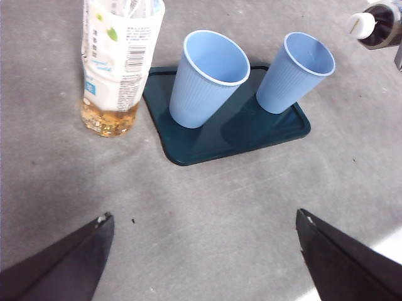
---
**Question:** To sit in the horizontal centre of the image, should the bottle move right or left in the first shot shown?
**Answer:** Right.

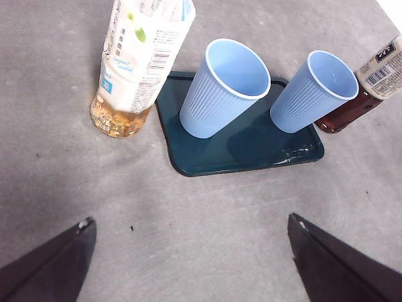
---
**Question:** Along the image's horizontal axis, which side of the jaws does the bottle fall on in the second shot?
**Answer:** Right.

